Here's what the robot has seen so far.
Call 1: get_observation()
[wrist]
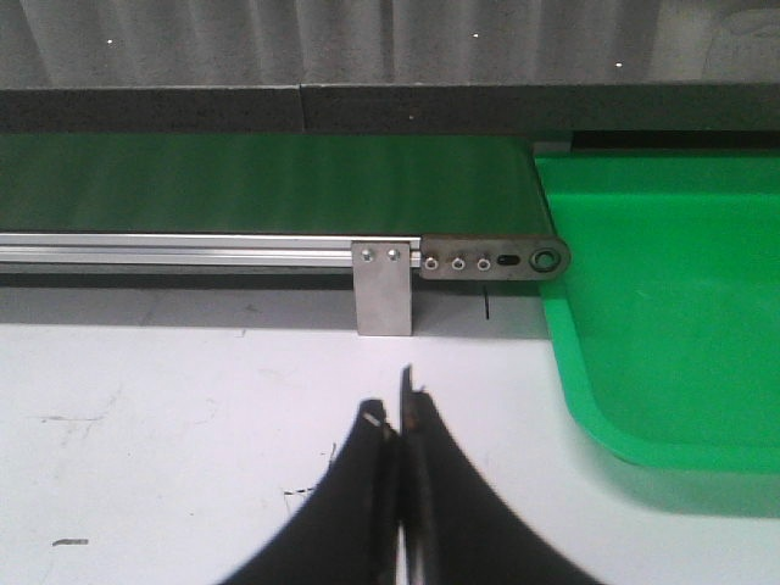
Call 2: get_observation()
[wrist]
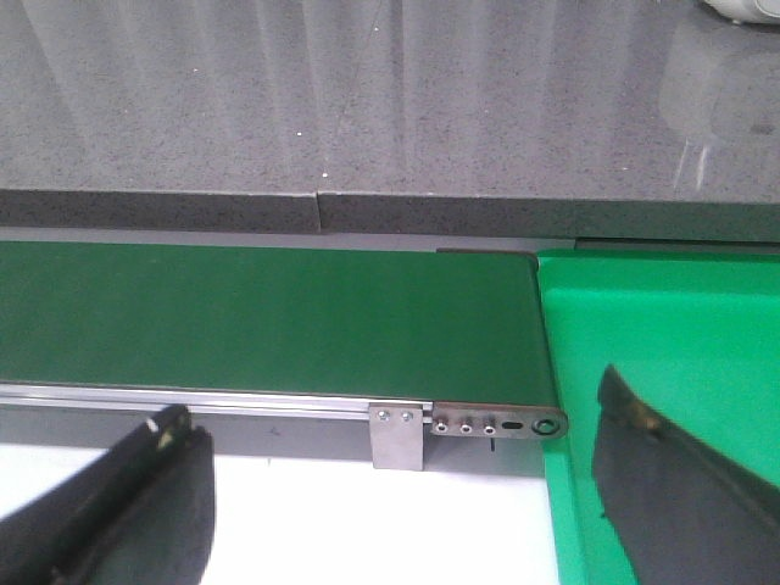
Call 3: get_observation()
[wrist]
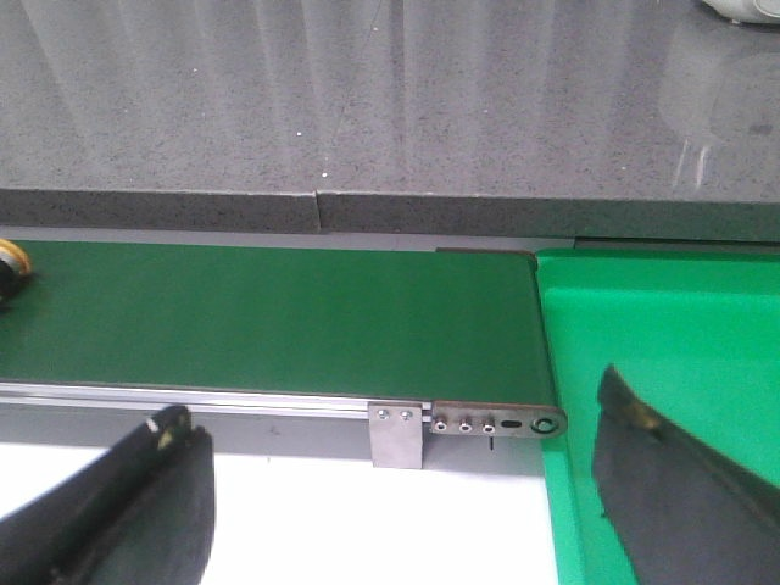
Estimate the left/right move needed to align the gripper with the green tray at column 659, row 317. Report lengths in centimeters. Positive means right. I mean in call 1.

16.4

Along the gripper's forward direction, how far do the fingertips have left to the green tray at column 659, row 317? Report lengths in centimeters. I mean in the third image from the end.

24.6

